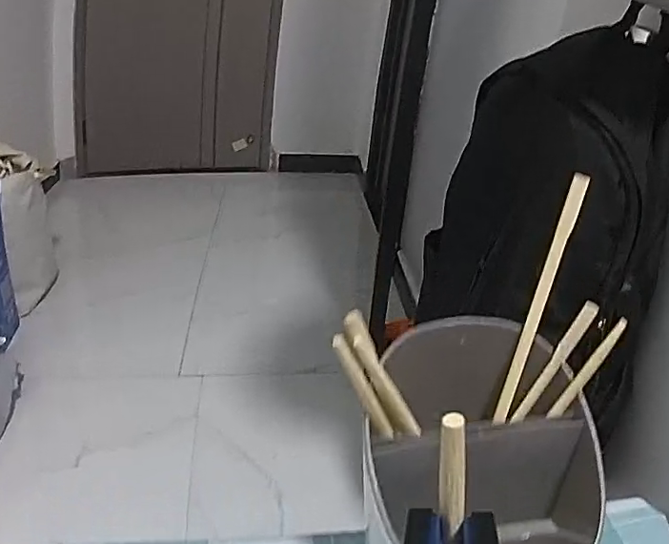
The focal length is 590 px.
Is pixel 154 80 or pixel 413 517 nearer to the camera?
pixel 413 517

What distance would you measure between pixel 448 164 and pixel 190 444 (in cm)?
74.7

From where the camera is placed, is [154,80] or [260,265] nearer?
[260,265]

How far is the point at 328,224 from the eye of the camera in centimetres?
199.3

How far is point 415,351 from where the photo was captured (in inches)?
10.53

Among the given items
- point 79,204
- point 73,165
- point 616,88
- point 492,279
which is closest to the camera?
point 616,88

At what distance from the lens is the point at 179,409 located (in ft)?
3.626

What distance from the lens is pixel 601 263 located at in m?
0.405

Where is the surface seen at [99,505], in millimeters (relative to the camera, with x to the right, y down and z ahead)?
(-409, 363, 875)

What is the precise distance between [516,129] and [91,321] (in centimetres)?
120.7

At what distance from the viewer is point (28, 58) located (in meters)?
1.890

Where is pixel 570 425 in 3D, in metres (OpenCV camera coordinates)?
(0.111, 0.071, 0.255)

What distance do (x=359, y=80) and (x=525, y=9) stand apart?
1599 mm

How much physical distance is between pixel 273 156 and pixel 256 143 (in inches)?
3.65

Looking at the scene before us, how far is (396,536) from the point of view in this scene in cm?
22.1

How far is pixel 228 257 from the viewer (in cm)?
171.9

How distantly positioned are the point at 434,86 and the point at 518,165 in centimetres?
92.2

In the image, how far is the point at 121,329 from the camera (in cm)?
135.6

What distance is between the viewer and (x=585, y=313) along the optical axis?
0.852 ft

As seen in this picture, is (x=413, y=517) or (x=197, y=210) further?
(x=197, y=210)

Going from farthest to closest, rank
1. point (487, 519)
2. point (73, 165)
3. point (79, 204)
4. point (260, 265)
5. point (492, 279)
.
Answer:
point (73, 165) → point (79, 204) → point (260, 265) → point (492, 279) → point (487, 519)

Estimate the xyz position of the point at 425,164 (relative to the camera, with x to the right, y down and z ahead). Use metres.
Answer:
(0.205, -0.254, 1.357)

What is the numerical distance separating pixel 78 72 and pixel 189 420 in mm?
1787
